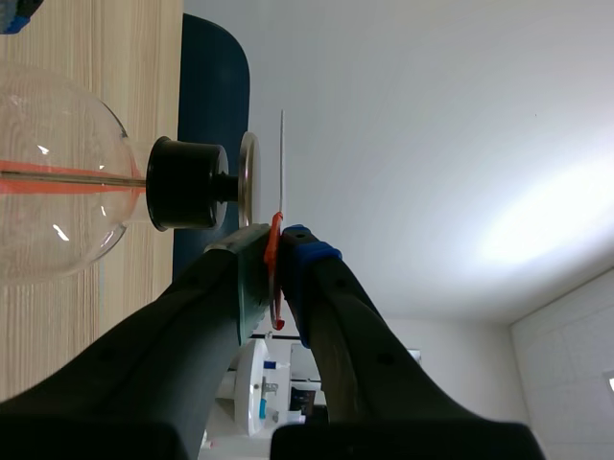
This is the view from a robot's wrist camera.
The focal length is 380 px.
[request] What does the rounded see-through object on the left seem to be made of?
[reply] Clear glass or plastic
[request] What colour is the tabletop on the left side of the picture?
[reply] Light brown
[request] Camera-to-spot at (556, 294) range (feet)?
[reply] 6.7
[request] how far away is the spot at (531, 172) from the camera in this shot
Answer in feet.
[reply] 4.1
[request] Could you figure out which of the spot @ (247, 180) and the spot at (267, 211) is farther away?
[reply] spot at (267, 211)
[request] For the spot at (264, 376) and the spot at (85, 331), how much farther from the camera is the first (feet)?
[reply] 6.7
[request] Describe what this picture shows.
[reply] A black gripper holds a thin item with a red part and a fine metal-like rod, next to a clear rounded object with a black fitting, with a pale wall or ceiling and some white equipment in the background.
